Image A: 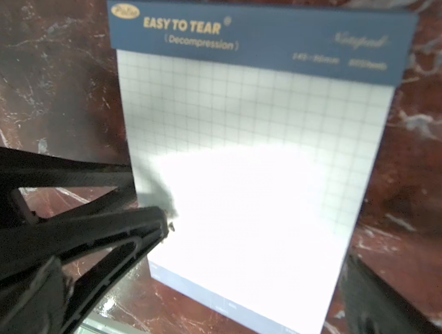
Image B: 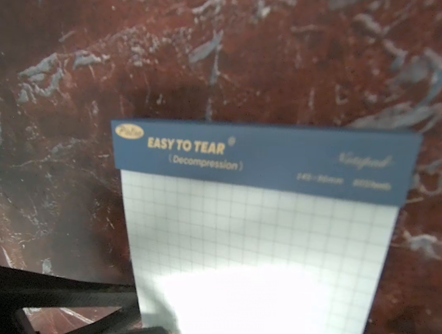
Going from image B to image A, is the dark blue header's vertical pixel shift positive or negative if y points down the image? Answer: Negative.
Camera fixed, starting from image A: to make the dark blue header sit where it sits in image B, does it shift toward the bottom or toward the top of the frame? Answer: Toward the bottom.
